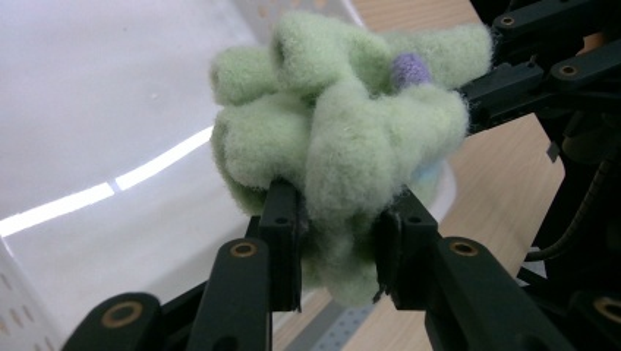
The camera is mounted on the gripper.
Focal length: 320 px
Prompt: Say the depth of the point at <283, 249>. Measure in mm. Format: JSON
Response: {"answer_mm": 75}

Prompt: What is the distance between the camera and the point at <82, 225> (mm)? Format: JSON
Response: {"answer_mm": 159}

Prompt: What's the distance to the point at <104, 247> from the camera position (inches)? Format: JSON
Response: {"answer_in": 6.3}

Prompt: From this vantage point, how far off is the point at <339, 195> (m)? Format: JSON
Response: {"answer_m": 0.076}

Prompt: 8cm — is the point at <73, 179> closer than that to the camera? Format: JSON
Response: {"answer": false}

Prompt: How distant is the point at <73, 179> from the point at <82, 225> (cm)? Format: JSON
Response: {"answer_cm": 2.5}

